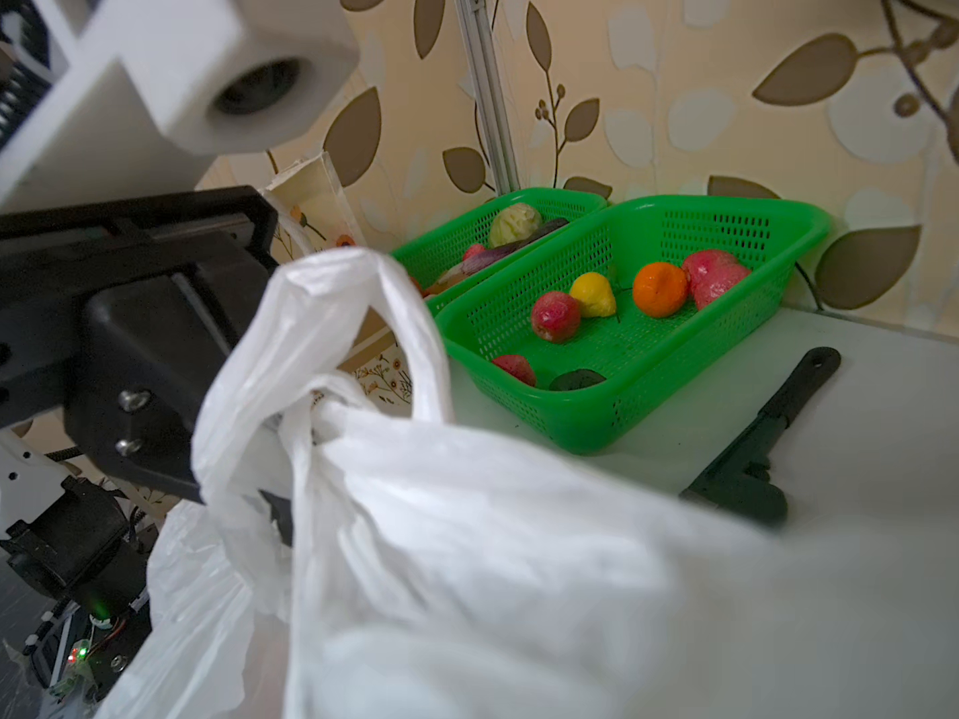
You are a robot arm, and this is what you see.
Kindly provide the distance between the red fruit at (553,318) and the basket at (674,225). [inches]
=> 8.1 in
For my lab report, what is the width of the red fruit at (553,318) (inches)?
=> 2.3 in
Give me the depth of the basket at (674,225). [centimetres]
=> 58.8 cm
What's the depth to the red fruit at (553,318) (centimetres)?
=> 55.4 cm
